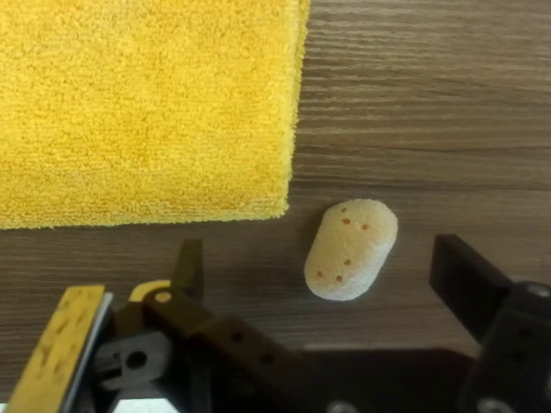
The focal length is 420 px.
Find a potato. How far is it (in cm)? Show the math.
Location: (358, 227)
Opposite edges: (331, 300), (370, 199)
Apparent size = sqrt((370 - 331)^2 + (300 - 199)^2) = 108 px
Physical size: about 6.0 cm
Depth = focal length * physical size / apparent size = 420 * 6.0 / 108 = 23.3 cm
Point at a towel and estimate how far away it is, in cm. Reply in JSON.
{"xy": [92, 111], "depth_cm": 20.6}
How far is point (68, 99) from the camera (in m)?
0.202
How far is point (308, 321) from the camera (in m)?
0.269
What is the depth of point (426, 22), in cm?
21.6
